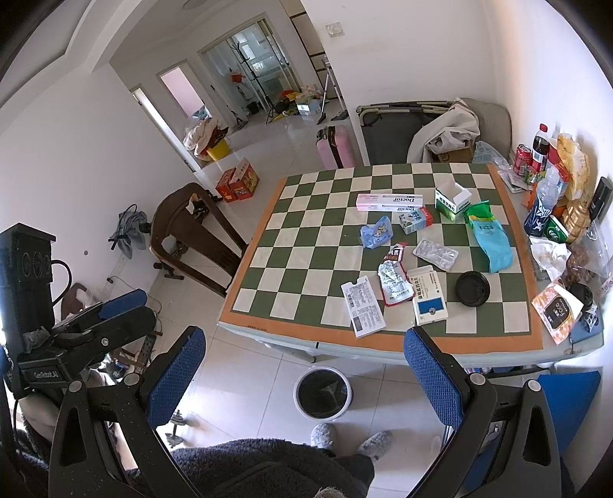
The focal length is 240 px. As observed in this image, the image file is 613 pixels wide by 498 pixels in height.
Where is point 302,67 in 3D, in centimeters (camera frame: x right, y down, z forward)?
(-6.4, -340.3, 317.3)

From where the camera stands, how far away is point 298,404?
896 mm

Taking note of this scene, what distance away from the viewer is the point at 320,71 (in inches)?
126.31

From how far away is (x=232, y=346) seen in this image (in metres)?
1.504

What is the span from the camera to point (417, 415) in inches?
34.35

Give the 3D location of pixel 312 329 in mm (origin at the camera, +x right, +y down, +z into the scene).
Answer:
(18, 174, 577)

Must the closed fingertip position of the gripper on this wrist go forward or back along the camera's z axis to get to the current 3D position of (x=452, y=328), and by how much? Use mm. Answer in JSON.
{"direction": "forward", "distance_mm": 311}

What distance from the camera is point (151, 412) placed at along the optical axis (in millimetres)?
65

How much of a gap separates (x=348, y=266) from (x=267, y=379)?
3.310 feet

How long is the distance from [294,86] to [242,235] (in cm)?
332.4

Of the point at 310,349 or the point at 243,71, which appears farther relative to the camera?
the point at 243,71

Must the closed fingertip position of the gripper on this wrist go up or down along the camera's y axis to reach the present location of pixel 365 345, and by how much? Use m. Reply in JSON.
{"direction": "down", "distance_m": 0.159}

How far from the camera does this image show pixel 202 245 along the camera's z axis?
3.647 ft

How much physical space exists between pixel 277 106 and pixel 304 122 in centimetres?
92.5

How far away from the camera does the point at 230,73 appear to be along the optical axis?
11.403ft

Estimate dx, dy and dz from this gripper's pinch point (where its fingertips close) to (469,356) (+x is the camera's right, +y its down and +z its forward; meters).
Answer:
(0.351, 0.171, 0.261)

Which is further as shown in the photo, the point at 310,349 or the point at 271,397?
the point at 271,397

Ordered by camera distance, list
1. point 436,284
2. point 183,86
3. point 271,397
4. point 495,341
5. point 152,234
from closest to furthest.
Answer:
point 495,341
point 436,284
point 152,234
point 271,397
point 183,86

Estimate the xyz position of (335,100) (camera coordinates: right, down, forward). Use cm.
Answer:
(53.1, -282.0, 347.7)

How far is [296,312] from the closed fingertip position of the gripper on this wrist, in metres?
0.504

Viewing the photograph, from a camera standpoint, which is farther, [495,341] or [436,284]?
[436,284]

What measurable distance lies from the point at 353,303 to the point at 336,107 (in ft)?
12.200

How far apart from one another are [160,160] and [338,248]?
2.559 metres

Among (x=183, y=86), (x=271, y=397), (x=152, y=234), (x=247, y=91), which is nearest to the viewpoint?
(x=152, y=234)

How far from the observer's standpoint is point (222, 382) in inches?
54.06

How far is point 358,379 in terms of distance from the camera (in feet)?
3.616

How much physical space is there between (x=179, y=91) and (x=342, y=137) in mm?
3597
